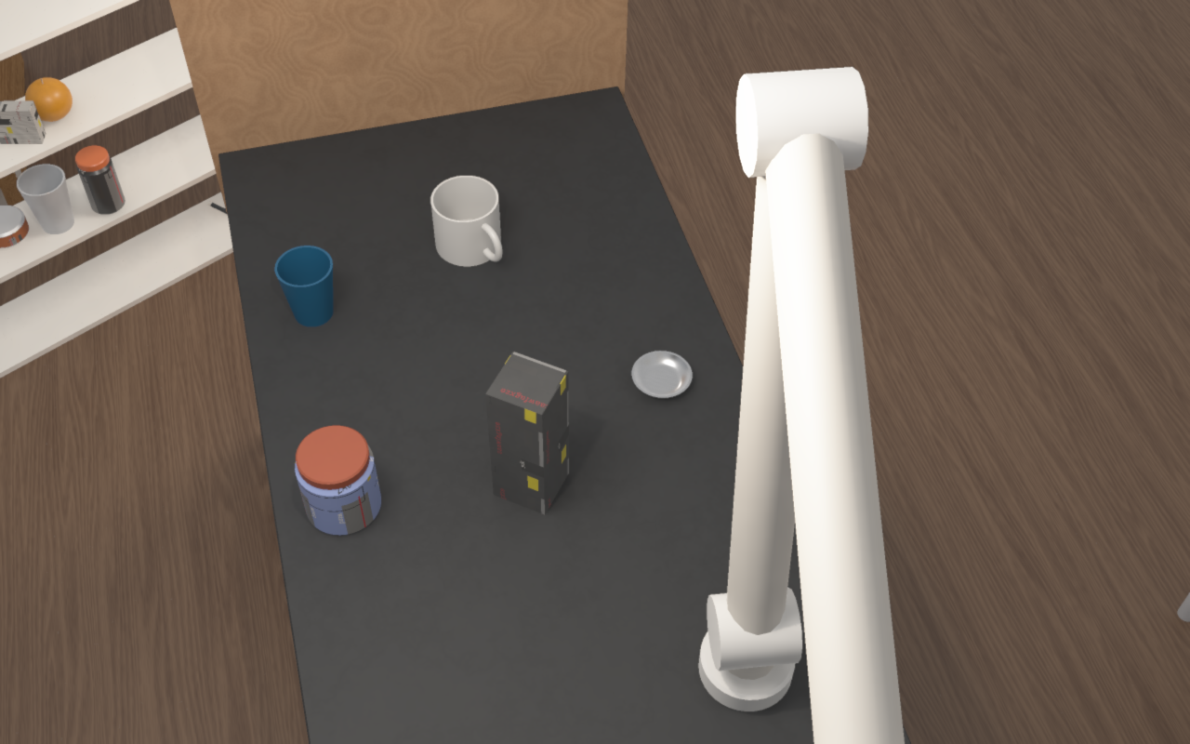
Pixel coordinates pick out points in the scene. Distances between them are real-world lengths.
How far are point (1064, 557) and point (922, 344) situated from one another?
0.514m

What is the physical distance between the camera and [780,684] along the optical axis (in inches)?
57.42

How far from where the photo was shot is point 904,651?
2.269 meters

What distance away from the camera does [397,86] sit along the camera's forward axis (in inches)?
79.65

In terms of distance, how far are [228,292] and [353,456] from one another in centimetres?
131.6

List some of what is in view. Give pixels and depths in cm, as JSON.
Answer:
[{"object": "bowl", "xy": [662, 374], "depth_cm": 176.5}, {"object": "cup", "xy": [307, 284], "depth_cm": 182.4}]

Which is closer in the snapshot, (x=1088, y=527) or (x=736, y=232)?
(x=1088, y=527)

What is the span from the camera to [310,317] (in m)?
1.796

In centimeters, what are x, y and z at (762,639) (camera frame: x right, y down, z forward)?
(17.1, 27.2, 139.8)

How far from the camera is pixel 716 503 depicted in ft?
5.397

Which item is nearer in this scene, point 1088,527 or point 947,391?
point 1088,527

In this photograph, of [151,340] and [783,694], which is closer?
[783,694]

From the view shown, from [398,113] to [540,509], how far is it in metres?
0.738

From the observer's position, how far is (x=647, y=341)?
1805 millimetres

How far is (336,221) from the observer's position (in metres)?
1.939

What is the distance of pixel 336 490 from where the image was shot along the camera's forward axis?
1.541 m

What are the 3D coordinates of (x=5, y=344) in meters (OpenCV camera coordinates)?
(-1.136, -0.053, 2.649)

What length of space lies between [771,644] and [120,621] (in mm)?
1320
